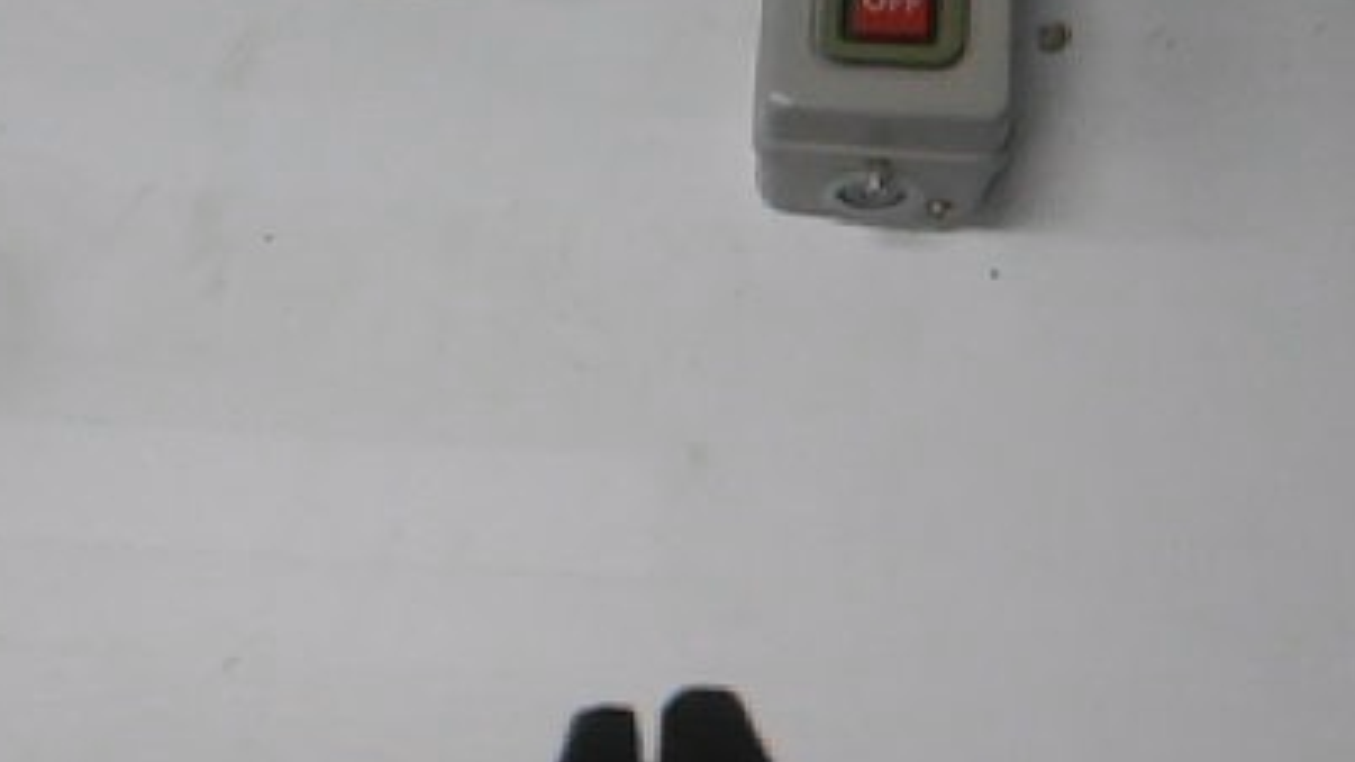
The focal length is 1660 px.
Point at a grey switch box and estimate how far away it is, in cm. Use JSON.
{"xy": [881, 126], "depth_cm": 37.8}
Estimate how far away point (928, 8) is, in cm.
38.0
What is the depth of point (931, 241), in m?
0.416
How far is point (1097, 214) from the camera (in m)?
0.418
